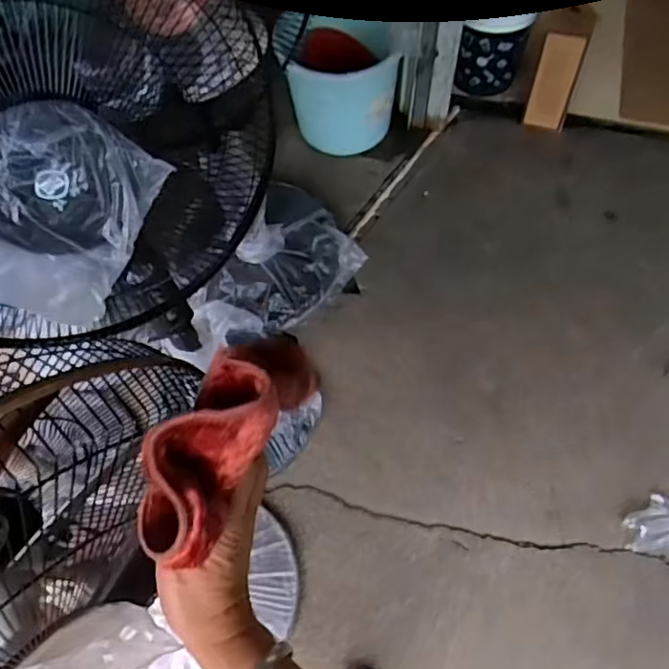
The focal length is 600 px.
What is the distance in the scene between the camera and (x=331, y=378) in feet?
4.624

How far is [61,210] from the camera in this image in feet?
1.595

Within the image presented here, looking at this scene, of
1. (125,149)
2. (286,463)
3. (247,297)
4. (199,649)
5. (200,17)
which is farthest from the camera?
(247,297)

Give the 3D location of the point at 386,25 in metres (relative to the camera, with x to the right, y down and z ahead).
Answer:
(0.119, -0.706, 1.361)

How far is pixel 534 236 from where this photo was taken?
142.4cm

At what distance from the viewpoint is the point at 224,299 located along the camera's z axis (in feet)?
4.669

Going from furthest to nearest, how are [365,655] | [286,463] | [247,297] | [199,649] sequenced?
[247,297]
[286,463]
[365,655]
[199,649]

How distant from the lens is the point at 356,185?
1.594 meters

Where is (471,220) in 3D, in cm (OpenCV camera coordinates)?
(34.4, -28.7, 149.7)

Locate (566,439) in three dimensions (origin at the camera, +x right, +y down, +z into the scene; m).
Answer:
(0.529, 0.239, 1.361)

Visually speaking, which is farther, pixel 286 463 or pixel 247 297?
pixel 247 297

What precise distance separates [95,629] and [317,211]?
1267 millimetres

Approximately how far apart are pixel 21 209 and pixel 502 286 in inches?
44.16

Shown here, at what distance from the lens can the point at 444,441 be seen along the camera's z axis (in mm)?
1315

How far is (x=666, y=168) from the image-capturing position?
5.553ft

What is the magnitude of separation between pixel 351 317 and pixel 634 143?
3.141 feet

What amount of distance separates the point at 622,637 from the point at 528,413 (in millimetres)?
475

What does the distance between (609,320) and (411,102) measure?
2.475 feet

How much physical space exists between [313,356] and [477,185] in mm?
615

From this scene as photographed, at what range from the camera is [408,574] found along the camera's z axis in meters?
1.231

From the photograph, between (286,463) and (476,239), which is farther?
(476,239)

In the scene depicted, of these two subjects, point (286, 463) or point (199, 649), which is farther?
point (286, 463)

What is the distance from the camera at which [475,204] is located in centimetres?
151.6
